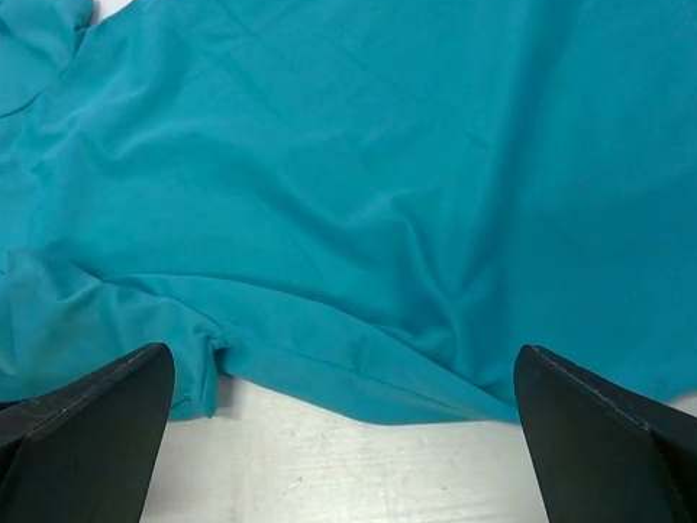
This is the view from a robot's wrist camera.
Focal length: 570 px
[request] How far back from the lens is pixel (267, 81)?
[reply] 38.8 centimeters.
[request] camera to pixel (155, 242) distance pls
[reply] 38.7 centimeters.
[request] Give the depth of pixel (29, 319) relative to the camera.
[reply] 36.0 centimeters.
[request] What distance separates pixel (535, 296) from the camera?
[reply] 30.8 centimeters.
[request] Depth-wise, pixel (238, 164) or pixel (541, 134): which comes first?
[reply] Pixel (541, 134).
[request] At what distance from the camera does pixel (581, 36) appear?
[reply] 33.0 centimeters.
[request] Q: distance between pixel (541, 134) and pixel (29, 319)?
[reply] 33.4 centimeters.
